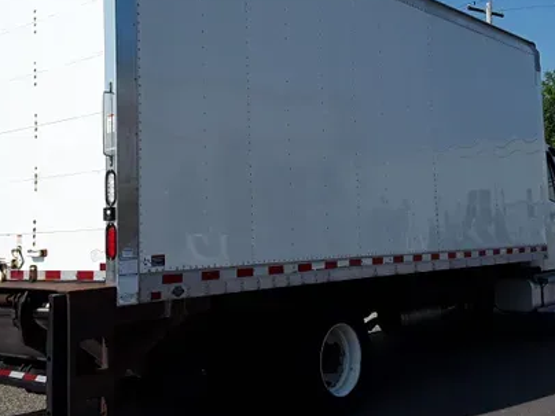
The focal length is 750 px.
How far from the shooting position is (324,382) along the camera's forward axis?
6550 millimetres

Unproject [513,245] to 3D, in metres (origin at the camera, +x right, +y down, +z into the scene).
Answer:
(2.94, 0.46, 9.57)

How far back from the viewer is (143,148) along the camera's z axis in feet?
15.8

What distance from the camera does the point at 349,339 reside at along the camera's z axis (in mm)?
6892

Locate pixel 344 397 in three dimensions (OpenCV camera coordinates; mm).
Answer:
(575, 1640, 6649)

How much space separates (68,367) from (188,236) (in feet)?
3.85

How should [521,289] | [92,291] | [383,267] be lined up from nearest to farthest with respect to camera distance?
1. [92,291]
2. [383,267]
3. [521,289]

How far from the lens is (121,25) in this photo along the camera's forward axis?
15.6 ft

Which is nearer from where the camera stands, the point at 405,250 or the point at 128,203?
the point at 128,203

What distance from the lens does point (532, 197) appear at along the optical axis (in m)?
10.3

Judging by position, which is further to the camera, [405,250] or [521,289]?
[521,289]

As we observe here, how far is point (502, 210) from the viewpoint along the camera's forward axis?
935cm

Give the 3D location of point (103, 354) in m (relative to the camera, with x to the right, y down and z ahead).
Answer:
(-1.11, 0.93, 4.81)

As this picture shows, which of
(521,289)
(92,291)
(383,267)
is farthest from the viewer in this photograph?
(521,289)

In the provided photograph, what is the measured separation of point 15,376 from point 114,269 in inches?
48.5

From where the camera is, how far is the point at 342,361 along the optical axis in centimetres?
688

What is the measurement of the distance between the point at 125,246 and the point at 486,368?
5.64 metres

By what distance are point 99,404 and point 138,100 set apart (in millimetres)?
1917

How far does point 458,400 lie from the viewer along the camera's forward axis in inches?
289

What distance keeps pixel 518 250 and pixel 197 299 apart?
565 centimetres

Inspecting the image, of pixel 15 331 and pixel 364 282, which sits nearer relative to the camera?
pixel 15 331

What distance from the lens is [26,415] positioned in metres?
6.90

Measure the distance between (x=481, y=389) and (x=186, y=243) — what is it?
412 cm
